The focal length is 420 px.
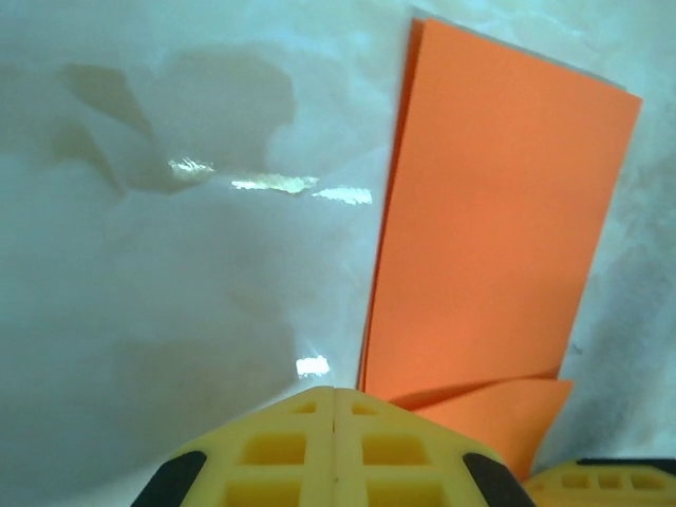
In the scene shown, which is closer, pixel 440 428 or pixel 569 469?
pixel 440 428

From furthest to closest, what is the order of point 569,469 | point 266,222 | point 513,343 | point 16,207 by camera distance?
point 569,469 → point 513,343 → point 266,222 → point 16,207

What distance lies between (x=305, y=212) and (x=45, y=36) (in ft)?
0.177

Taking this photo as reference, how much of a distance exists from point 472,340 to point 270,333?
70 mm

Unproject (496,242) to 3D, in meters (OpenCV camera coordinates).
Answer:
(0.051, -0.004, 0.127)

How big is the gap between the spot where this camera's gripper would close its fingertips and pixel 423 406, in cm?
4.6

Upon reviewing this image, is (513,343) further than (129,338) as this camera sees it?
Yes

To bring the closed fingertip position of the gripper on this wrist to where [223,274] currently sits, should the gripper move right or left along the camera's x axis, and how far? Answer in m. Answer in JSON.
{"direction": "left", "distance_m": 0.023}

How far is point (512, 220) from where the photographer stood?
12.8 cm

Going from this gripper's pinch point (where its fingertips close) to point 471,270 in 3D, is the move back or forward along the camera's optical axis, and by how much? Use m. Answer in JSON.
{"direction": "forward", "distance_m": 0.030}

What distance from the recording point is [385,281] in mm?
108

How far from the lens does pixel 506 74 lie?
11.2 cm

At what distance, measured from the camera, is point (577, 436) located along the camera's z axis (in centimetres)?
18.7

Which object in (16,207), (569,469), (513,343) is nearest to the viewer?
(16,207)

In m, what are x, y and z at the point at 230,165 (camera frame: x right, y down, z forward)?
(-0.020, -0.018, 0.082)

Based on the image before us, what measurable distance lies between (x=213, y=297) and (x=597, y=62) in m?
0.137

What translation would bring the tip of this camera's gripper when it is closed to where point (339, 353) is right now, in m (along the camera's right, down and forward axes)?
(0.001, -0.009, 0.013)

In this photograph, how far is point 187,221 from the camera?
0.265 ft

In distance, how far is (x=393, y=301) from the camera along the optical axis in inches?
4.39

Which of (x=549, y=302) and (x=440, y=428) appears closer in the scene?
(x=440, y=428)

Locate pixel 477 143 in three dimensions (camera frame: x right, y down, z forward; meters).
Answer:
(0.040, -0.031, 0.113)

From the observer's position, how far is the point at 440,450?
6.4 centimetres

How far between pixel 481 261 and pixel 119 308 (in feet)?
0.320

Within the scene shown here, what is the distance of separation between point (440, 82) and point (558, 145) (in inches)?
2.10

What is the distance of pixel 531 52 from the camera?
11.5cm

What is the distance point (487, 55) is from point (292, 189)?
0.064 m

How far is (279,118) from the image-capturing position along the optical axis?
0.085 m
